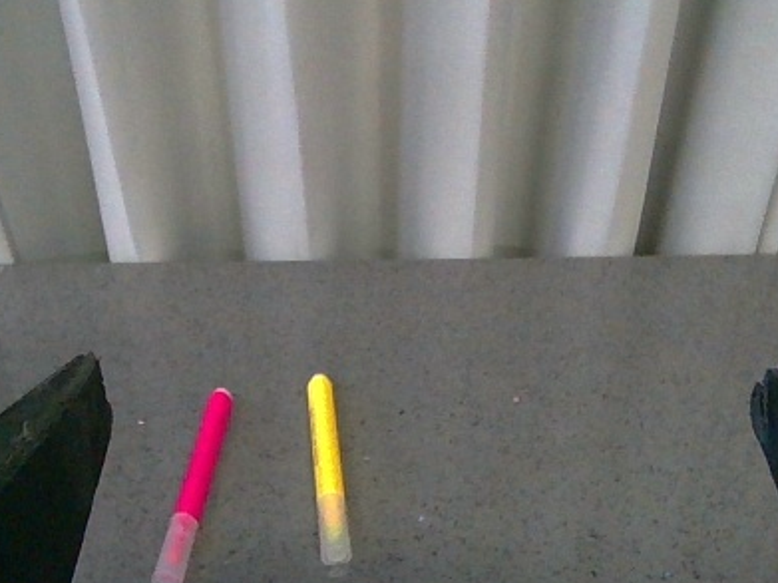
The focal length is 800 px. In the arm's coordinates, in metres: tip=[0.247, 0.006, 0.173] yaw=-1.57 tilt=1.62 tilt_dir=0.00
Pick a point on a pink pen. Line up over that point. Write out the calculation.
Pink pen: pixel (188, 512)
Going straight down, the gripper lands: below the picture
Offset right in the picture ~ -0.107 m
Offset up in the picture ~ 0.228 m
Picture right, in the arm's axes = (cos(yaw), sin(yaw)) = (cos(-1.57), sin(-1.57)) = (0.001, -1.000)
Picture up, in the arm's axes = (-sin(yaw), cos(yaw)) = (1.000, 0.001)
Move = offset right * picture right + offset up * picture up = -0.107 * (0.001, -1.000) + 0.228 * (1.000, 0.001) = (0.228, 0.107) m
New position = tip + move = (0.247, 0.006) + (0.228, 0.107) = (0.475, 0.113) m
Distance to move = sqrt(0.228**2 + 0.107**2) = 0.252 m
Lined up already (within 0.02 m)? 0.252 >= 0.02, so no
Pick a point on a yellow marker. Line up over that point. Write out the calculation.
Yellow marker: pixel (329, 484)
Going straight down, the gripper lands: below the picture
Offset right in the picture ~ -0.031 m
Offset up in the picture ~ 0.244 m
Picture right, in the arm's axes = (cos(yaw), sin(yaw)) = (cos(-1.57), sin(-1.57)) = (0.001, -1.000)
Picture up, in the arm's axes = (-sin(yaw), cos(yaw)) = (1.000, 0.001)
Move = offset right * picture right + offset up * picture up = -0.031 * (0.001, -1.000) + 0.244 * (1.000, 0.001) = (0.244, 0.031) m
New position = tip + move = (0.247, 0.006) + (0.244, 0.031) = (0.491, 0.037) m
Distance to move = sqrt(0.244**2 + 0.031**2) = 0.246 m
Lined up already (within 0.02 m)? 0.246 >= 0.02, so no
